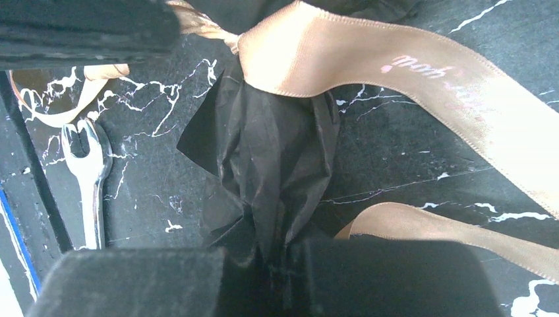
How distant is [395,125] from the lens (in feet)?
0.407

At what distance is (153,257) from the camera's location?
0.107 ft

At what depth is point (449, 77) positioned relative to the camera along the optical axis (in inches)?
4.20

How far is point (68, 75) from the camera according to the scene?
211 millimetres

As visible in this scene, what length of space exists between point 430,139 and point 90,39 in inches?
4.84

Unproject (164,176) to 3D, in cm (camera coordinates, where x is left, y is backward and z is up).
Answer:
(7.7, -18.9, -1.0)

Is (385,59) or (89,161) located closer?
(385,59)

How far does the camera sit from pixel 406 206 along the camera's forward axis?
12.8 cm

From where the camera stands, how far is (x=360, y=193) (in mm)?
136

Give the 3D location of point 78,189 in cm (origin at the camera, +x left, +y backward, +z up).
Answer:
(16.7, -23.5, -2.4)

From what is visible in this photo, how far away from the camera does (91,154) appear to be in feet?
0.679

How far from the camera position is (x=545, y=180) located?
0.344 feet

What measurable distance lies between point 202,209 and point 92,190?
0.102 metres

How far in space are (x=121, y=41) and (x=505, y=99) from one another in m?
0.130

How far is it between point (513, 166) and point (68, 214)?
1.027 feet

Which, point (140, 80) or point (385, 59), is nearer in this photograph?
point (385, 59)

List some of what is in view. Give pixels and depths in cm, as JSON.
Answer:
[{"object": "crinkled black wrapping paper", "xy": [277, 152], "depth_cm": 9.4}]

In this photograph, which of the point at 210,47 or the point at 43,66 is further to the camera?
the point at 210,47
